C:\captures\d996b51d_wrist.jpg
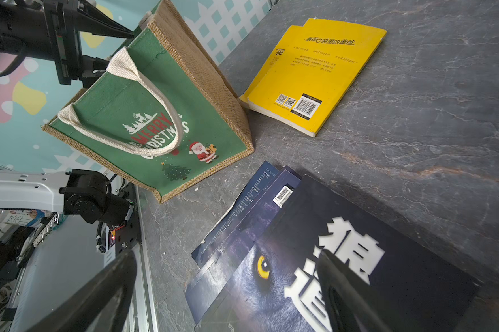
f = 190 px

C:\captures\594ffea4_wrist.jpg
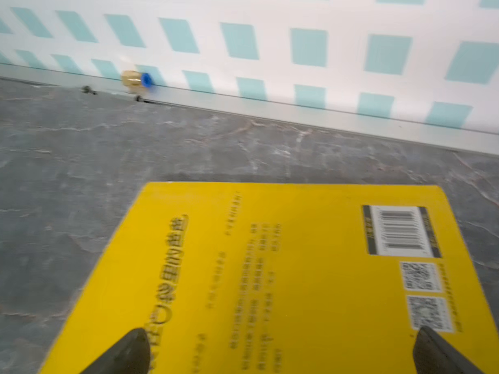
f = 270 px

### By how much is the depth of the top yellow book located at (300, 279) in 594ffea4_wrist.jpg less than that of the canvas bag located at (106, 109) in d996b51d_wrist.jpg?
4.9 in

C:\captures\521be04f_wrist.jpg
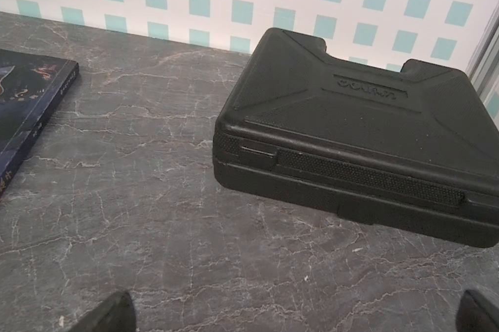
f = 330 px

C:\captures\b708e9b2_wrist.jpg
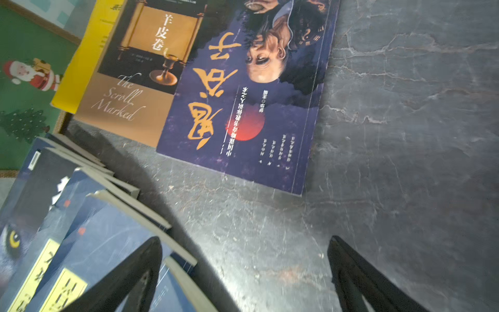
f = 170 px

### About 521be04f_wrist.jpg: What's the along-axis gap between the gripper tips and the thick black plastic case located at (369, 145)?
5.8 in

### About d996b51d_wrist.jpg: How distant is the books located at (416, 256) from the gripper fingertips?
6.8 in

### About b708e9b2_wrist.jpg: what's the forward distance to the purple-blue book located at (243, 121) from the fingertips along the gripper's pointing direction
4.1 in

